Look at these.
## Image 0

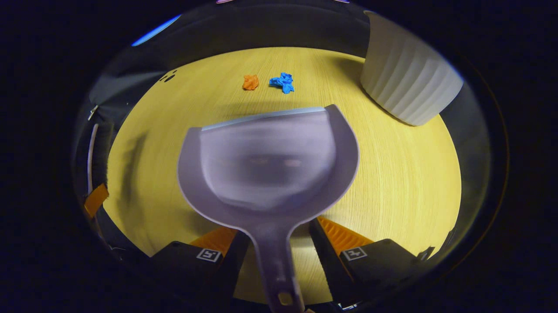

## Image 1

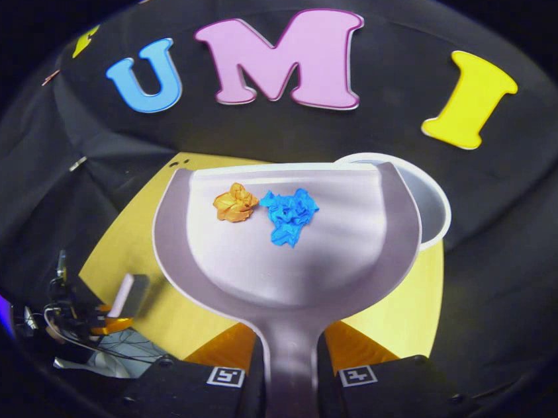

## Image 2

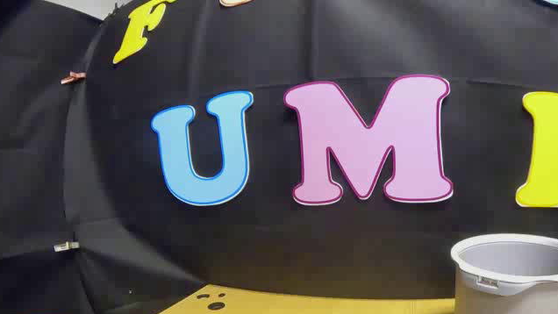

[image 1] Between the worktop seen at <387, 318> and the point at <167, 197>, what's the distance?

~464 millimeters.

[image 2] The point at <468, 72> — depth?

~480 millimeters.

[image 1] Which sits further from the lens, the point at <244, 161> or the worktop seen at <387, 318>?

The point at <244, 161>.

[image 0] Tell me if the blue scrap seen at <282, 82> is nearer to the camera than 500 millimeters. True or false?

True.

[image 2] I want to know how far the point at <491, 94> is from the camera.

~463 millimeters.

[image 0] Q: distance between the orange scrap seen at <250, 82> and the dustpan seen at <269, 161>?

~181 millimeters.

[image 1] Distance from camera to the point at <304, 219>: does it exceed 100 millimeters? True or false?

True.

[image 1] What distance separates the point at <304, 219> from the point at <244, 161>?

~635 millimeters.

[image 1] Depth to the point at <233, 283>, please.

~161 millimeters.

